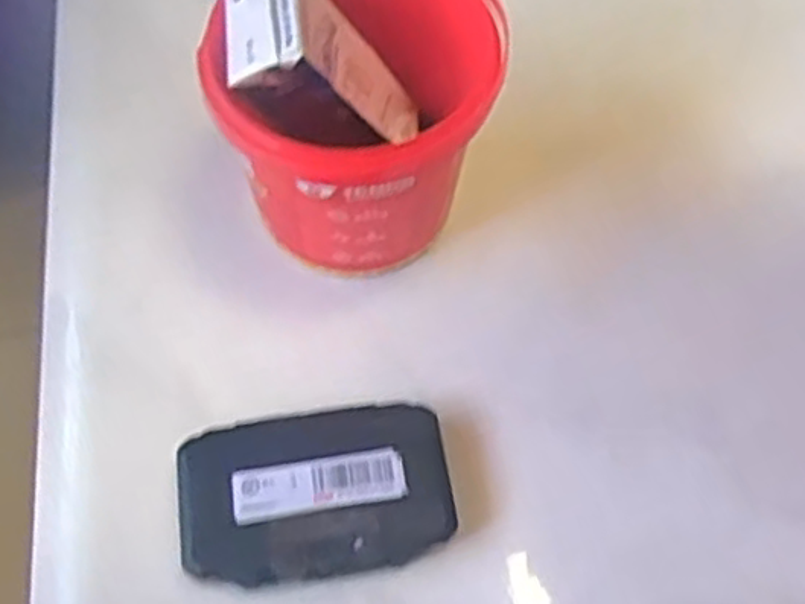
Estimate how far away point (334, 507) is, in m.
0.418
